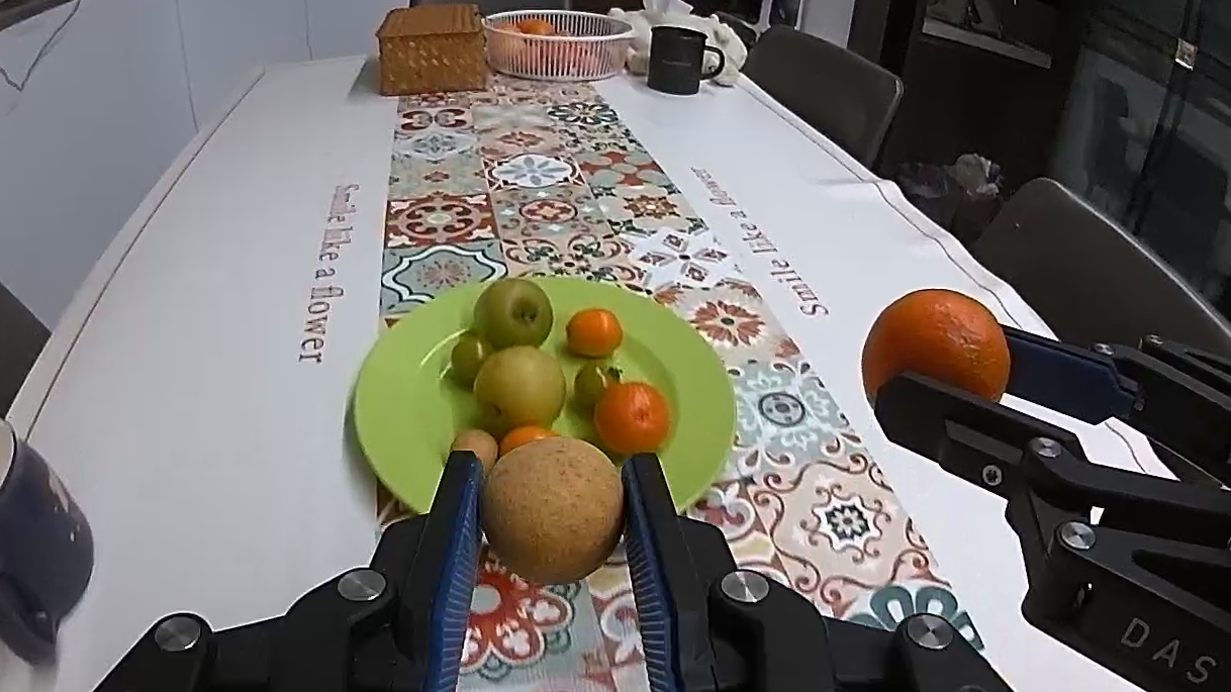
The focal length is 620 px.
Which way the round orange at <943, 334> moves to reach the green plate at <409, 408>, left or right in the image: left.
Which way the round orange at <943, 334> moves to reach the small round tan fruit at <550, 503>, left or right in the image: left.
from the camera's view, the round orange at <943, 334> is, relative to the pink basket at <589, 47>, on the right.
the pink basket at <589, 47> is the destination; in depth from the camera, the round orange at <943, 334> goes farther
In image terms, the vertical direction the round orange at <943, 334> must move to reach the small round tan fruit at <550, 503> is down.
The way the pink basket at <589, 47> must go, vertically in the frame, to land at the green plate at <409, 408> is down.
